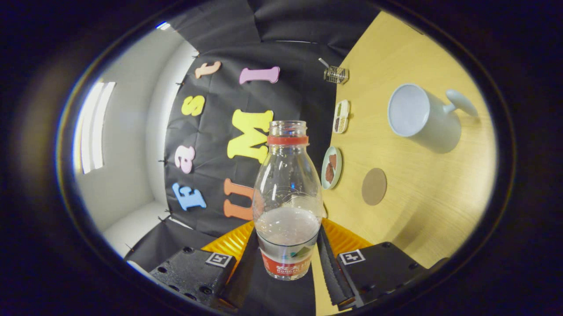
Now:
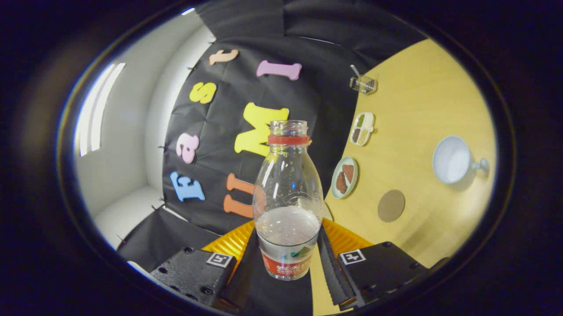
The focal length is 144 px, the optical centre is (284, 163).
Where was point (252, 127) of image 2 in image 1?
[241, 132]
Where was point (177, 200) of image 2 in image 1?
[181, 210]
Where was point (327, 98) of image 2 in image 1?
[306, 95]
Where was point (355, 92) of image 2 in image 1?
[334, 85]
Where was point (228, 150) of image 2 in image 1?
[222, 157]
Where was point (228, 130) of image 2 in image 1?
[220, 137]
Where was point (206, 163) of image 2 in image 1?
[203, 171]
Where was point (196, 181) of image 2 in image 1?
[196, 190]
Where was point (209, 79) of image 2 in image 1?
[197, 92]
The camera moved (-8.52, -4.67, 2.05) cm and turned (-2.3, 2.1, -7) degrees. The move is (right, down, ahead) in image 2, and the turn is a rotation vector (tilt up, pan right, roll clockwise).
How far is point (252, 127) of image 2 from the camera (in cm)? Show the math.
In image 1: (241, 132)
Lens distortion: too large to triangulate
Depth ≈ 84.6 cm
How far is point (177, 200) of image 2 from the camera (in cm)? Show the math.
In image 1: (181, 210)
Lens distortion: too large to triangulate
Depth ≈ 103.3 cm
